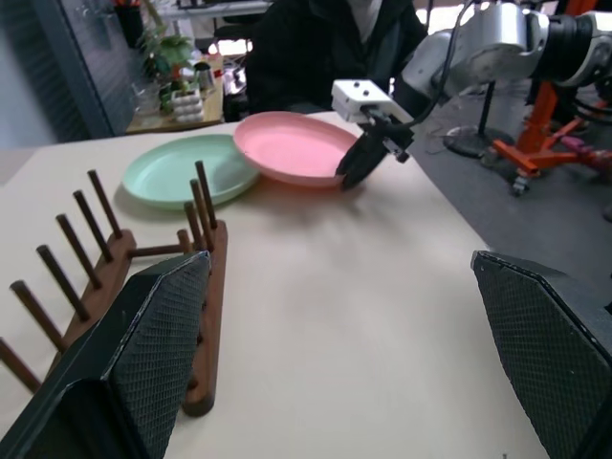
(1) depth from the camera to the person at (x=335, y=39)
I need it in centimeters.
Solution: 91.0
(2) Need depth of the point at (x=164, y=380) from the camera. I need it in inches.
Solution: 2.9
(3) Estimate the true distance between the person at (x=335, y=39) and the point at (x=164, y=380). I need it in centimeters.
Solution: 98.1
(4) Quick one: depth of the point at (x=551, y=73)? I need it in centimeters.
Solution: 38.1
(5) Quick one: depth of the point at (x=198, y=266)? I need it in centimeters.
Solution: 9.6
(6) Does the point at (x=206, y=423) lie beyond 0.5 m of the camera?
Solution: No
